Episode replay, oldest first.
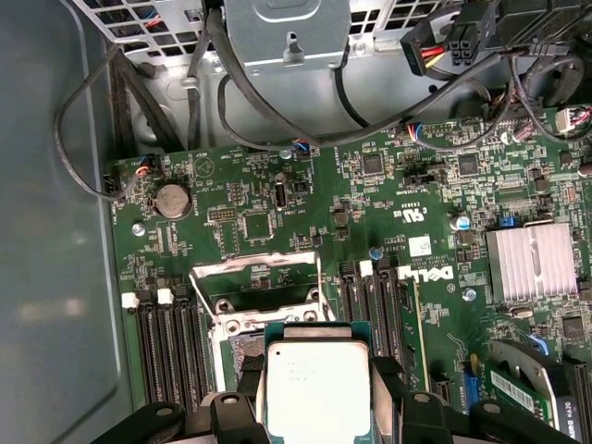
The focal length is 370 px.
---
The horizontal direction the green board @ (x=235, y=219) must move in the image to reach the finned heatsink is right.
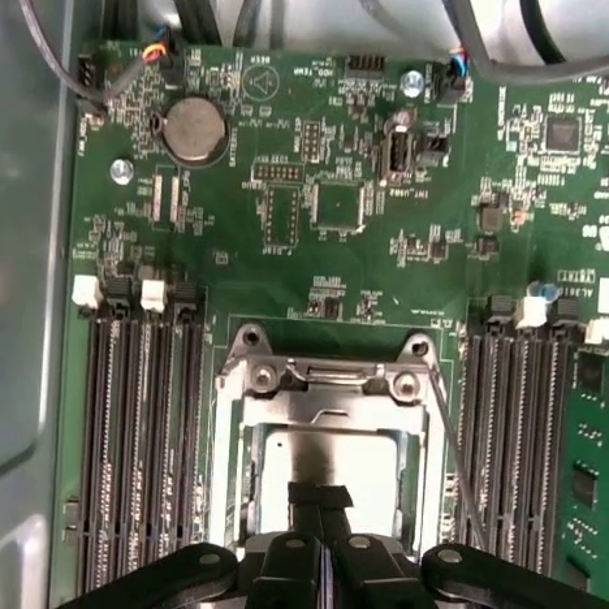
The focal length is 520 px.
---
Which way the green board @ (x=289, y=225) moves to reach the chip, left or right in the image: right.
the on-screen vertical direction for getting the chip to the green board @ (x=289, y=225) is down
